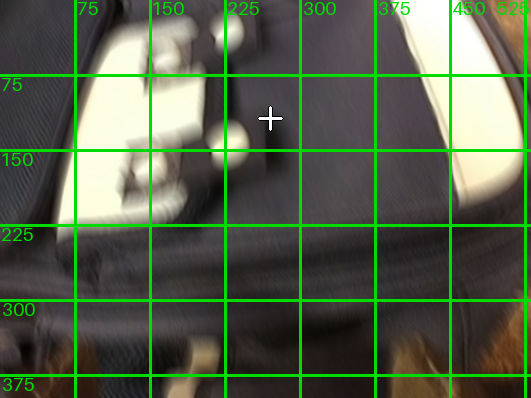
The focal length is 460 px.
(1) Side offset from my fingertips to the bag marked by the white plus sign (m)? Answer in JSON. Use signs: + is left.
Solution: {"left_m": -0.009}
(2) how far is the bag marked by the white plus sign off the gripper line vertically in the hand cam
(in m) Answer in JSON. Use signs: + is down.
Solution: {"down_m": -0.017}
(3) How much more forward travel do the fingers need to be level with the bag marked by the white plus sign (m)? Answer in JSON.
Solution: {"estimate_m": 0.098}
